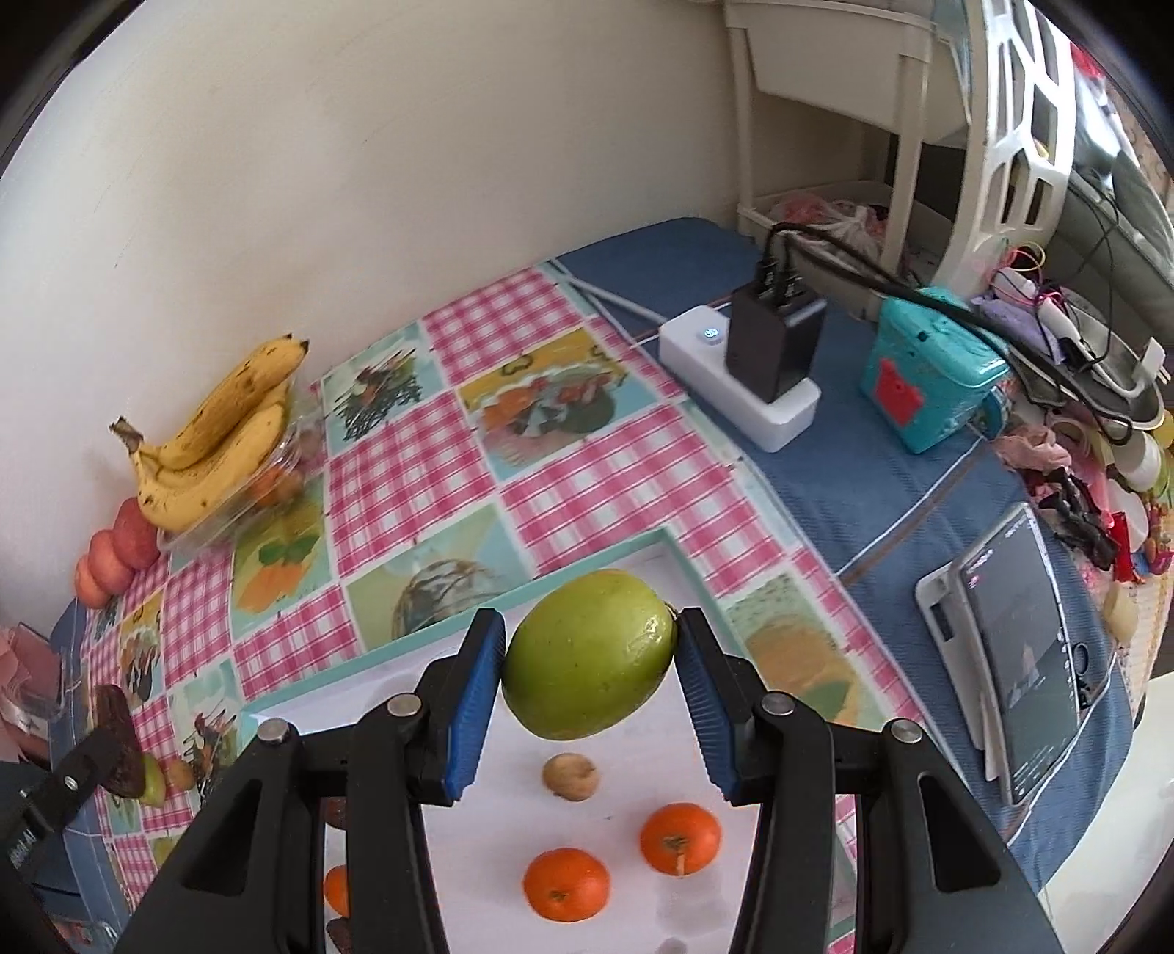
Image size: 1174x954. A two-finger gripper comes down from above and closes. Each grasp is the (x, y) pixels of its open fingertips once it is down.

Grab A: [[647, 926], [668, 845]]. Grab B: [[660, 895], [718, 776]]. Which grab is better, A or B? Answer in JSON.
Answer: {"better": "B", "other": "finger_hits_object"}

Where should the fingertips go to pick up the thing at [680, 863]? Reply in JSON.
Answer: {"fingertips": [[617, 844], [741, 820]]}

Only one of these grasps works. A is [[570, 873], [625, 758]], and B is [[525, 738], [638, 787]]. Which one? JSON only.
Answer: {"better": "B", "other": "slips"}

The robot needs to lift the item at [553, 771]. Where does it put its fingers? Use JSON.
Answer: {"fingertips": [[555, 733], [597, 818]]}

